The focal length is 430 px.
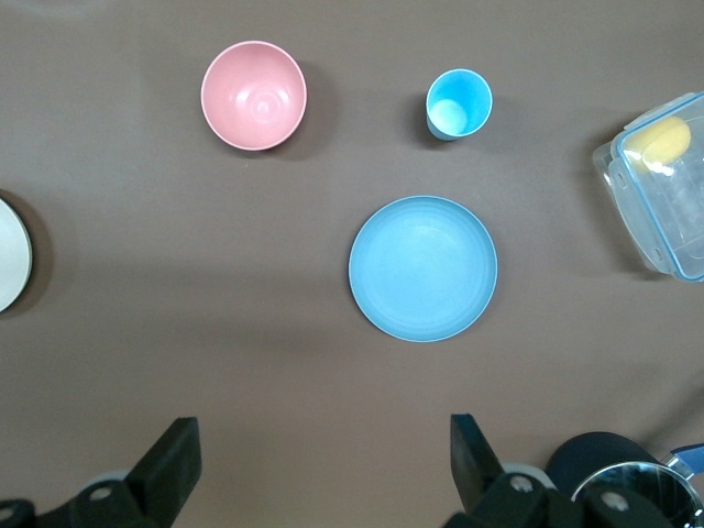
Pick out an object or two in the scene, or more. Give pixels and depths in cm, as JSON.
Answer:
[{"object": "blue plate", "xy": [424, 268], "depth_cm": 59.5}]

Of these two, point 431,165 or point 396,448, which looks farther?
point 396,448

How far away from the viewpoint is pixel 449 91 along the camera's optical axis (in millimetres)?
551

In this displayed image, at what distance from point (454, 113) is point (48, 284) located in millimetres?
635

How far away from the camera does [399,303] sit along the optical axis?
1.968 feet

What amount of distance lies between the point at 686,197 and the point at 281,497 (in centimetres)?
67.9

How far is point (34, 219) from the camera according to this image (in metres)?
0.61

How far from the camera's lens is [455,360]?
607 millimetres

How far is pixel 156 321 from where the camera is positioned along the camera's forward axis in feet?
2.05

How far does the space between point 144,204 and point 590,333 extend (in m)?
0.66

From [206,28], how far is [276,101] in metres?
0.14

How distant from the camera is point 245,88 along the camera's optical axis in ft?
1.87

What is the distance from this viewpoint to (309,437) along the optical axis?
62.8 cm

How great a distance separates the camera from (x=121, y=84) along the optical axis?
0.59m

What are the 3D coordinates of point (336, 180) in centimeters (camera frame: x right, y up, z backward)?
(-2.6, 11.8, -59.2)

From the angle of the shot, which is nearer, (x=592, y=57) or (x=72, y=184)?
(x=592, y=57)

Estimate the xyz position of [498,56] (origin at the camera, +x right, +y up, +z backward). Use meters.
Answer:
(0.192, 0.279, -0.564)
